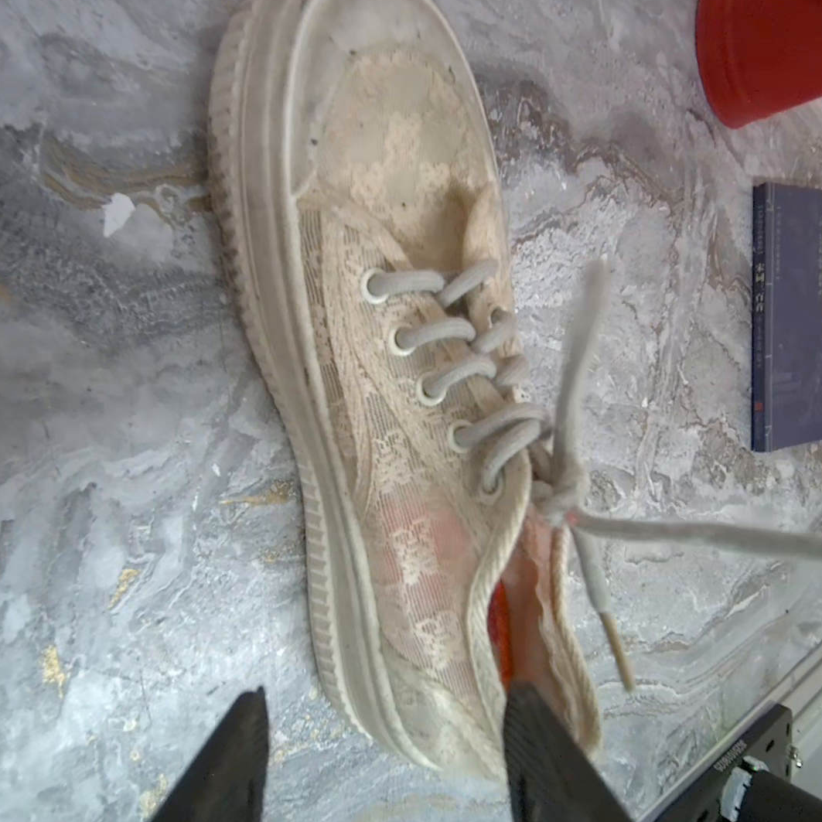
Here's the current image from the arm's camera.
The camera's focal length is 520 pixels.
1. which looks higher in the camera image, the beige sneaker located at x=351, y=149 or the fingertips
The beige sneaker located at x=351, y=149.
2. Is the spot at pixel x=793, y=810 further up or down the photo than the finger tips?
Down.
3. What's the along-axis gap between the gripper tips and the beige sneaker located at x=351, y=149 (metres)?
Approx. 0.102 metres.
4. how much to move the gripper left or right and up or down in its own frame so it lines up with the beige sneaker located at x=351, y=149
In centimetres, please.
1.0 centimetres left / 8.4 centimetres up.
